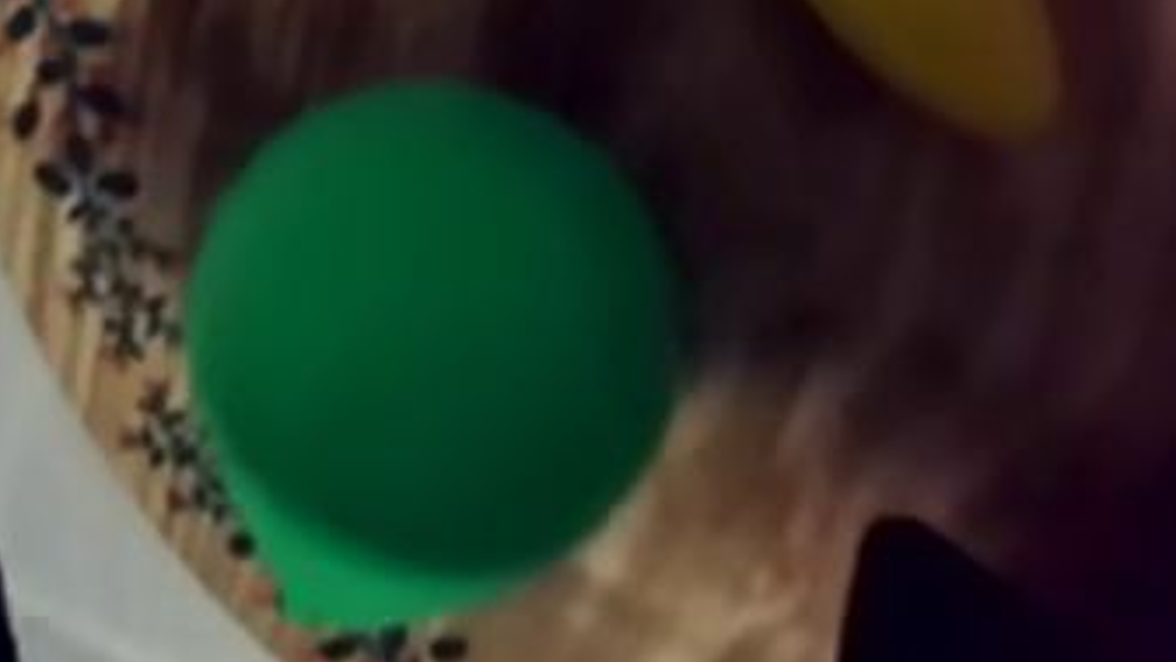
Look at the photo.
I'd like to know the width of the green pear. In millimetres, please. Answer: Probably around 62 mm.
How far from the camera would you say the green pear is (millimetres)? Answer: Approximately 153 mm.
